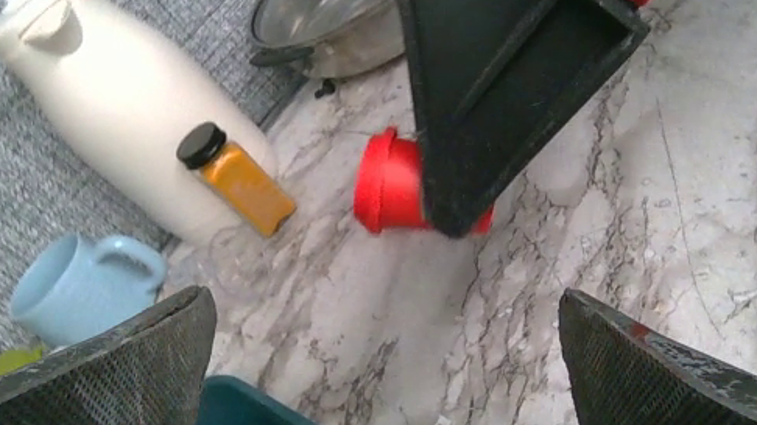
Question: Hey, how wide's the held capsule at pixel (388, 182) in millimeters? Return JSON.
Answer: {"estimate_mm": 20}

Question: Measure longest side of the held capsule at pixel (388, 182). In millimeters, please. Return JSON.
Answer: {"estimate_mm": 29}

